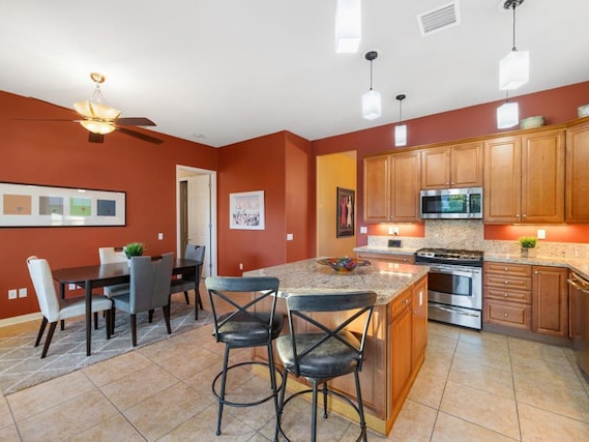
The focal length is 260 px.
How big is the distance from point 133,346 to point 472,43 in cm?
437

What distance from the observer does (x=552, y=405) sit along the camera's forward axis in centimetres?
185

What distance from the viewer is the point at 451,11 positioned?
194 centimetres

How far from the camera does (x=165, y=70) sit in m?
2.84

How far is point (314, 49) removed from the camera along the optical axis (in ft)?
7.93

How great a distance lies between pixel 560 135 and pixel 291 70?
2.98 m

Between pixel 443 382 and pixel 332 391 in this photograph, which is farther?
pixel 443 382

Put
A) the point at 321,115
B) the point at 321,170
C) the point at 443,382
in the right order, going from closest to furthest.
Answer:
1. the point at 443,382
2. the point at 321,115
3. the point at 321,170

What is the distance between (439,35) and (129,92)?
3437 millimetres

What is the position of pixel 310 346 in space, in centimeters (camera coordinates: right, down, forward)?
(9, 71, 151)

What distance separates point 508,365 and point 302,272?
6.91 feet

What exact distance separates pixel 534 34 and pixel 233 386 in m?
3.83

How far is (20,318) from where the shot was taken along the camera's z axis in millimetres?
3440

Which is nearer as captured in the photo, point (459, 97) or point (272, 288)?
point (272, 288)

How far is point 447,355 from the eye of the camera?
8.38 ft

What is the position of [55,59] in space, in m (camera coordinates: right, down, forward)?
(-2.32, -1.57, 2.64)

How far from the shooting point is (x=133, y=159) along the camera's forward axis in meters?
4.45

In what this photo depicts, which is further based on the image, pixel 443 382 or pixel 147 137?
pixel 147 137

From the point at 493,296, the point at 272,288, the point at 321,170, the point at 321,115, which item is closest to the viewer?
the point at 272,288

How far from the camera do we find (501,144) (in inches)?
122

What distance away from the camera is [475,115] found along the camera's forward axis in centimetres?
353

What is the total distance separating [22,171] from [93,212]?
35.2 inches

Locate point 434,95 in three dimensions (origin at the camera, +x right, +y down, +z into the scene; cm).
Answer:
(176, -157, 328)
